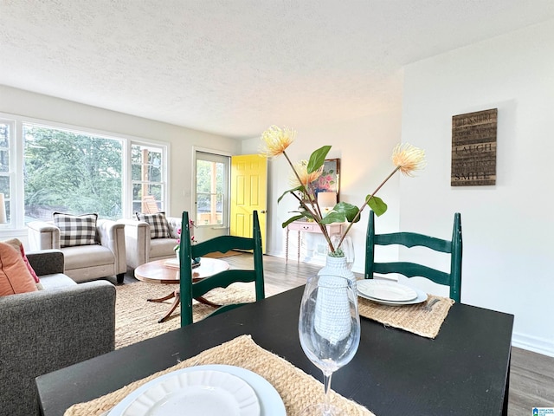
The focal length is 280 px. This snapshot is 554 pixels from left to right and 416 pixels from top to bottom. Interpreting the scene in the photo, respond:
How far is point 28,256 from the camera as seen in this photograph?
2.18 metres

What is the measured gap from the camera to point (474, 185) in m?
2.26

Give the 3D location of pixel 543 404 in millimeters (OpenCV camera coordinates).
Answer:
(1403, 1034, 1485)

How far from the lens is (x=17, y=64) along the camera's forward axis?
8.80 ft

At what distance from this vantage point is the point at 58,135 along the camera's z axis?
3746mm

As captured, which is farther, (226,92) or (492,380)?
(226,92)

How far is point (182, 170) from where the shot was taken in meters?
5.04

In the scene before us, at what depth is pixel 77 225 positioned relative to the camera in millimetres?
3330

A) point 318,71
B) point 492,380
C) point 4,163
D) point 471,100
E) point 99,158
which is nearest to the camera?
point 492,380

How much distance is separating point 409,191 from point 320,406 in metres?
2.52

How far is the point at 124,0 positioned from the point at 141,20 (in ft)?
0.67

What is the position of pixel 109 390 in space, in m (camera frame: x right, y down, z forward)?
(-0.31, 0.34, 0.52)

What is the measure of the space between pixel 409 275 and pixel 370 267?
7.3 inches

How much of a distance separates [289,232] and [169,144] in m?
2.59

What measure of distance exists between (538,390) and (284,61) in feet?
9.64

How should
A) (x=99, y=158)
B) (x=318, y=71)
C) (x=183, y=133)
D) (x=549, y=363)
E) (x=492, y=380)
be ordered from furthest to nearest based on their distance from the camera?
(x=183, y=133), (x=99, y=158), (x=318, y=71), (x=549, y=363), (x=492, y=380)

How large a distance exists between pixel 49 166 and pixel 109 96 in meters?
1.23

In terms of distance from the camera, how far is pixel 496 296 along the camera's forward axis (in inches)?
86.3

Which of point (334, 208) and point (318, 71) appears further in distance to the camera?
point (318, 71)

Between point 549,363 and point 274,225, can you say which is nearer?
point 549,363

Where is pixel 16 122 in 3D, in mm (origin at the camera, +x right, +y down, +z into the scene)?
(-3089, -1013, 3346)

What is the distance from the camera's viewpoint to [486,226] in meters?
2.24

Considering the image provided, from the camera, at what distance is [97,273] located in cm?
313
